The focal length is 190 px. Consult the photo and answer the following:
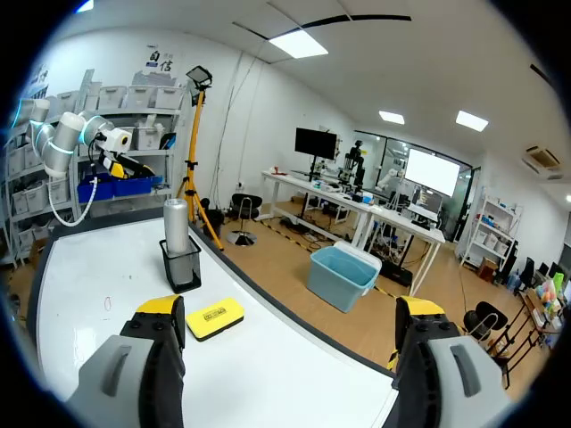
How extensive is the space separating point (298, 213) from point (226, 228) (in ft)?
4.89

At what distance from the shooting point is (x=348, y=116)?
4.87 meters

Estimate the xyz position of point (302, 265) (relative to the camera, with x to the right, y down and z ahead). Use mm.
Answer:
(133, 496, 1941)

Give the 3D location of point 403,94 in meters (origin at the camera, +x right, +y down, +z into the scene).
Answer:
(2.047, -2.241, 2.378)

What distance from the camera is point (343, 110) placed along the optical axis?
14.504 ft

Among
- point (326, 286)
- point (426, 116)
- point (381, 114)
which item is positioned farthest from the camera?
point (381, 114)

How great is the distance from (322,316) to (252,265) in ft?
2.77

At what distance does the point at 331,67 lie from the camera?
2.31 metres

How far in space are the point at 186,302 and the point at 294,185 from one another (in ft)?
6.52

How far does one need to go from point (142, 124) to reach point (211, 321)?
1.91m

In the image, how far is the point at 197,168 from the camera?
7.725 feet

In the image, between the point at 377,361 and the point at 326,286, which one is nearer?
the point at 377,361

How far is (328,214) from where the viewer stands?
379.5 centimetres

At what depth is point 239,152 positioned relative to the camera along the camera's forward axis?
9.166 feet

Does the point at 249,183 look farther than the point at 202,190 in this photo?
Yes

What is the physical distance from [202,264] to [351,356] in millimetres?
417

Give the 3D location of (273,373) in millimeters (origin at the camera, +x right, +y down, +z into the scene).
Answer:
(-27, 247, 224)

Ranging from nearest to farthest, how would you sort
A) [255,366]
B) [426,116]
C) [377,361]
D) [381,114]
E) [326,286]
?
[255,366]
[377,361]
[326,286]
[426,116]
[381,114]

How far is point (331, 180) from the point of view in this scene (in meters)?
2.88

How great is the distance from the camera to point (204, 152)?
2349 millimetres

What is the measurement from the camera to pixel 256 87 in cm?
250.4

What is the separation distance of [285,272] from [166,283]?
149.9 centimetres
